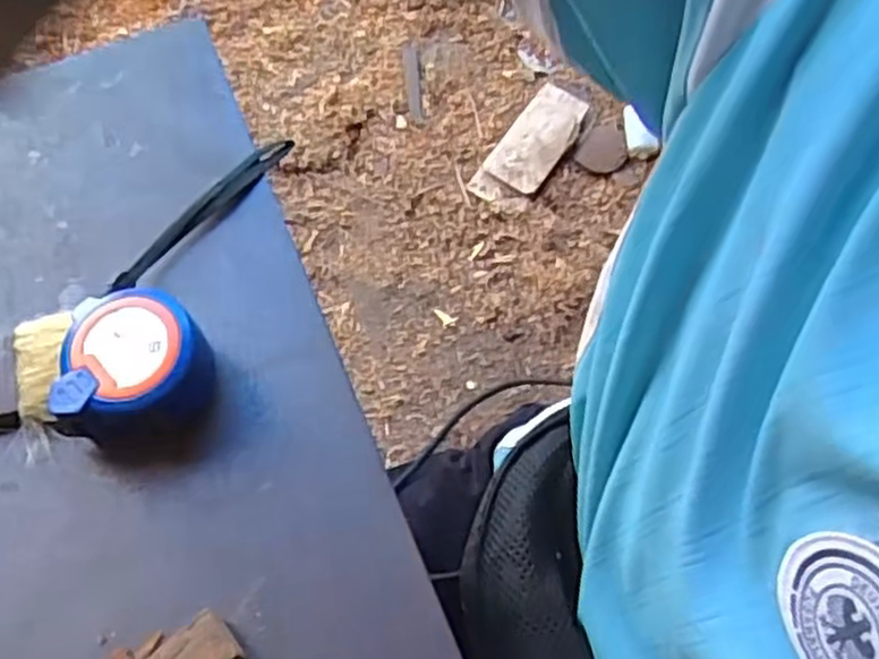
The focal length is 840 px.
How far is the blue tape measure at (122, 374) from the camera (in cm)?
38.4
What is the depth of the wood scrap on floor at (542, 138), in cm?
133.6
